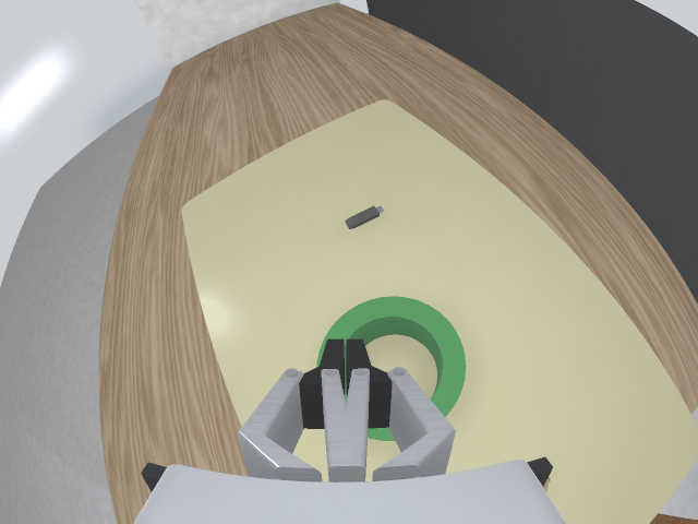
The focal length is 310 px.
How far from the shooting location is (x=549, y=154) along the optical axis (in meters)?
0.346

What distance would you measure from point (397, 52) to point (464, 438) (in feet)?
2.319

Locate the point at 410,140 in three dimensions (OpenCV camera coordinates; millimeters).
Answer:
(86, -169, 401)

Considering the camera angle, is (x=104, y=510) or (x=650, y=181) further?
(x=104, y=510)

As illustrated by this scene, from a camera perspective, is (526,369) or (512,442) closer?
(512,442)

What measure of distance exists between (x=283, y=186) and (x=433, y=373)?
0.298 m

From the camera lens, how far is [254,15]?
93.1 cm

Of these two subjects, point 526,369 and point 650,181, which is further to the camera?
point 650,181

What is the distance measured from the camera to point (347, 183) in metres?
0.378

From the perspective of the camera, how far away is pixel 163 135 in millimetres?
594

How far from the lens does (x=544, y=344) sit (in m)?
0.235

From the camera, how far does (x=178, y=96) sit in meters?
0.721

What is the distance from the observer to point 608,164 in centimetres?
40.5

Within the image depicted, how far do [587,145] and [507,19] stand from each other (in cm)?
31.8

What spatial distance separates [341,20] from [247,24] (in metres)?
0.460

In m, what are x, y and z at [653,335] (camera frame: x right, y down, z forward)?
(0.319, 0.077, 0.203)

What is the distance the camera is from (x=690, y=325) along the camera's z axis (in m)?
0.189

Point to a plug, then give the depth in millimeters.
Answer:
(363, 217), 336 millimeters
